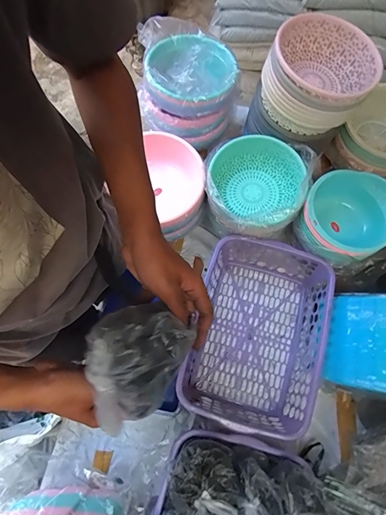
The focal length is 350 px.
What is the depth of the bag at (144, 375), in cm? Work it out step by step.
Edges: (116, 310), (116, 435)
Real size ~ 13.6 cm
Size in pixels = 435 - 310 = 125 px
Distance = focal length * real size / size in pixels = 350 * 13.6 / 125 = 38.1 cm
